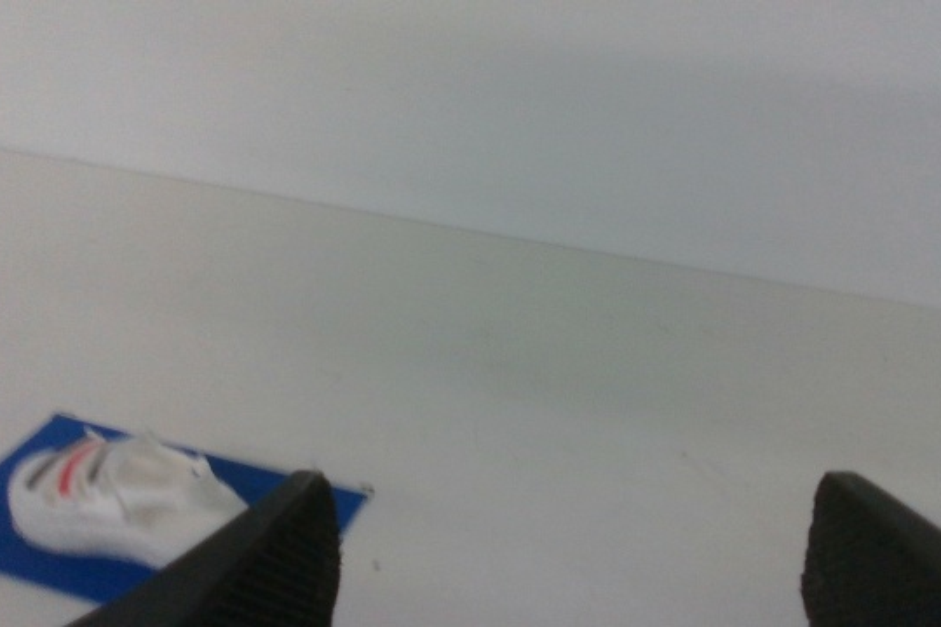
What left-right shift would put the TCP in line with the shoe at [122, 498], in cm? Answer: Approximately 19.4 centimeters left.
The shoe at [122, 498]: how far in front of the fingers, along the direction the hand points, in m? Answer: 0.208 meters ahead.
